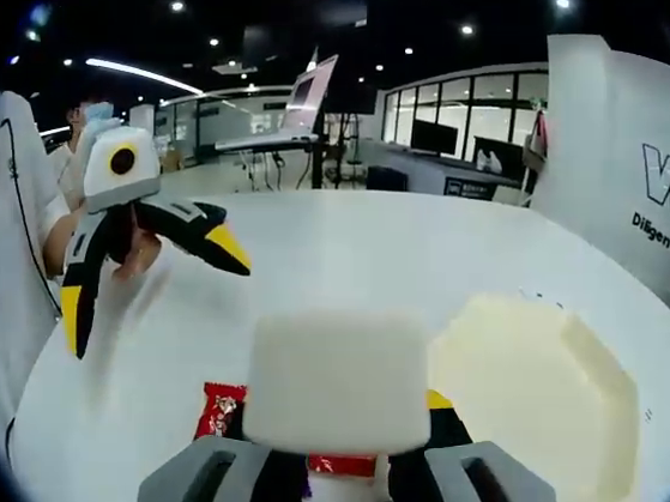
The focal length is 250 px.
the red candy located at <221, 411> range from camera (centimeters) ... 11.2
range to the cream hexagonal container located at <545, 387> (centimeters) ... 12.5
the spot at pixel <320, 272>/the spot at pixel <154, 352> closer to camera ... spot at pixel <154, 352>
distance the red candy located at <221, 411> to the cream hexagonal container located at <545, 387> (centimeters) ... 23.3
